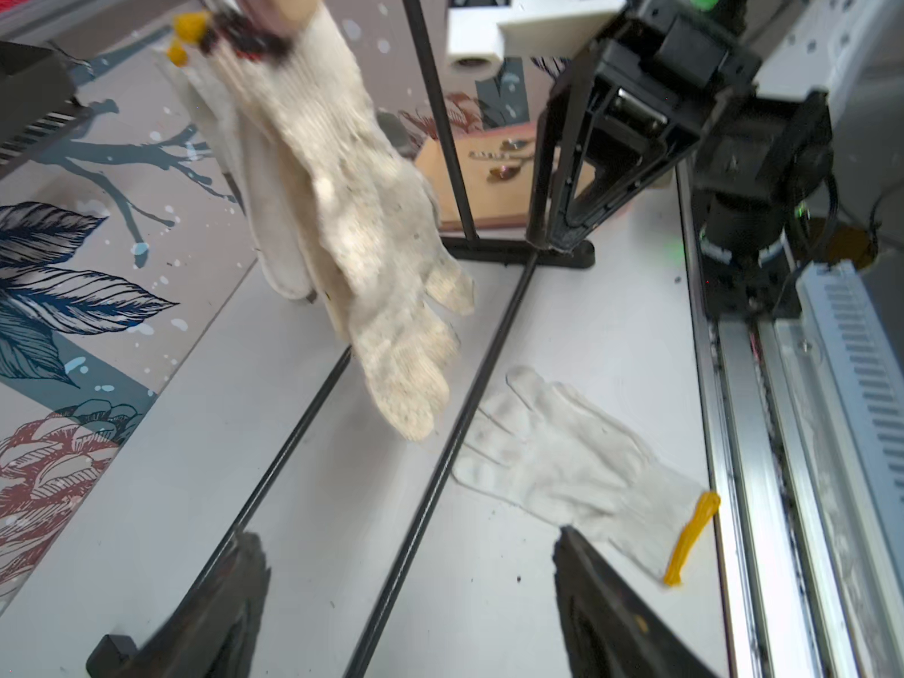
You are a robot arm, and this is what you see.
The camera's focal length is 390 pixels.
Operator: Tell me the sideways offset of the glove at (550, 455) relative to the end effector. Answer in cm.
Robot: Right: 13.3 cm.
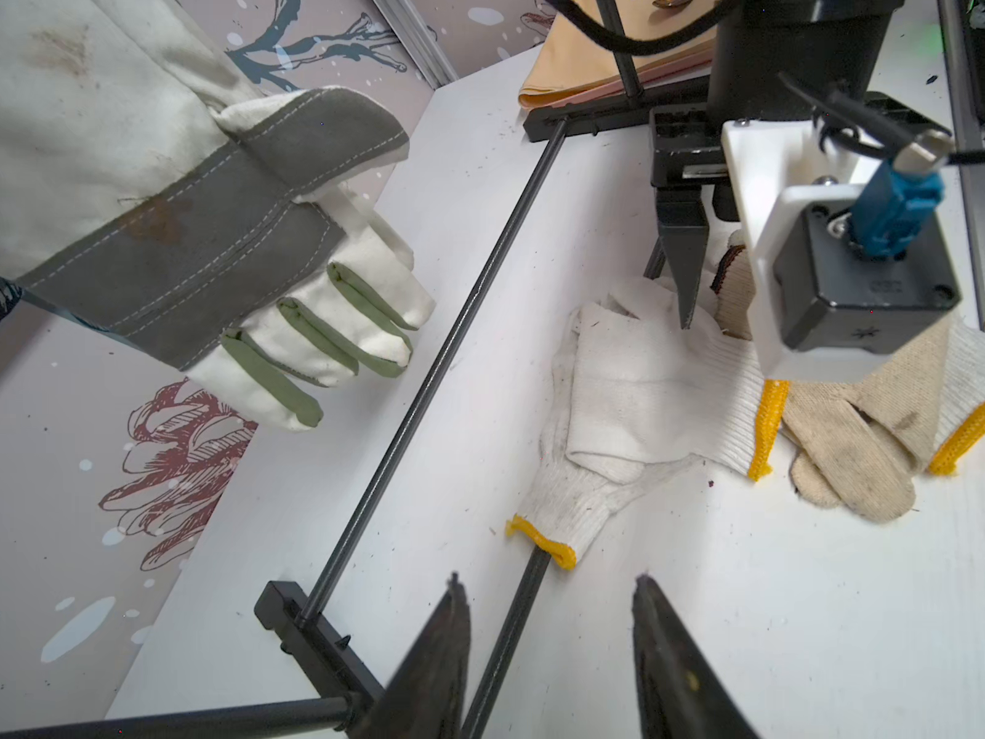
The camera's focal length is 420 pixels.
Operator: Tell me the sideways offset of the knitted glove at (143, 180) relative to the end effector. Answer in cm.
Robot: Left: 18.9 cm.
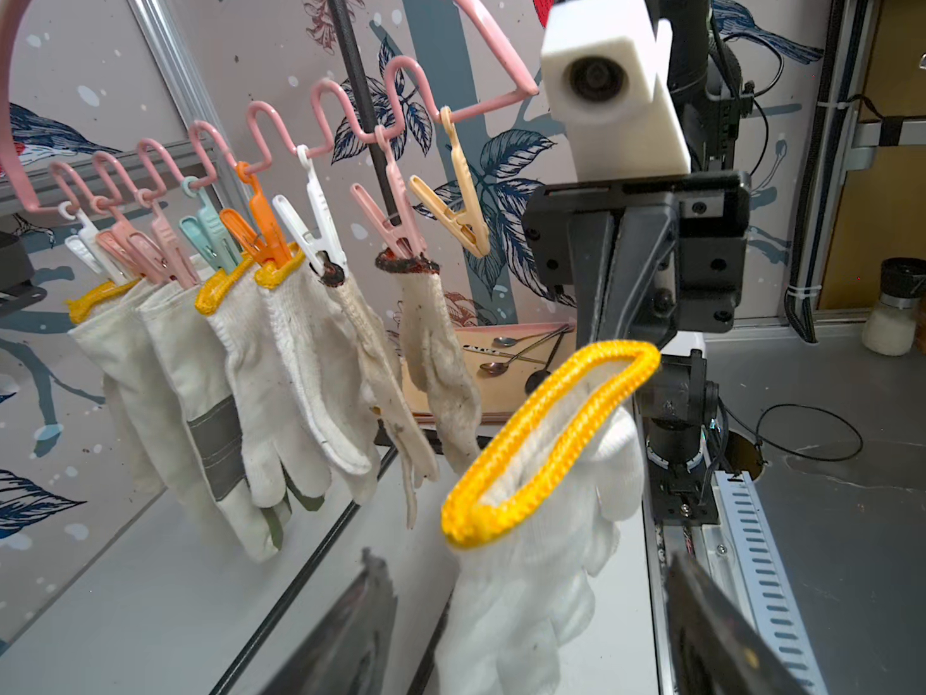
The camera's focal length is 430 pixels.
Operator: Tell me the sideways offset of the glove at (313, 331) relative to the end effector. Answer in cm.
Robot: Left: 15.1 cm.
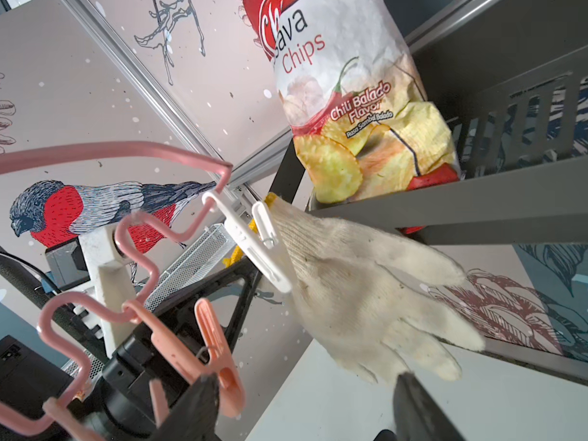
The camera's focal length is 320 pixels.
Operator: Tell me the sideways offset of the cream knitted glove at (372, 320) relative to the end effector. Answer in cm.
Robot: Right: 5.1 cm.
